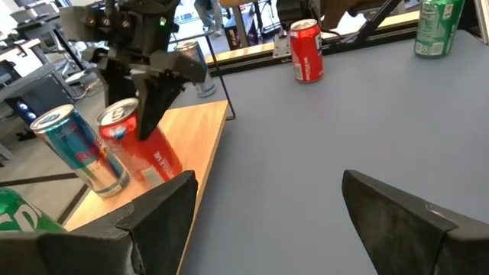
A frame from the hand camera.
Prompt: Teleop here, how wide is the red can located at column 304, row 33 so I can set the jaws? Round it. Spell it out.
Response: six centimetres

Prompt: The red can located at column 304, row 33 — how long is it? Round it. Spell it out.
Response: thirteen centimetres

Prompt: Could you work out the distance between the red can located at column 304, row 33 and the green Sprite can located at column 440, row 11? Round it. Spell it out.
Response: twenty-five centimetres

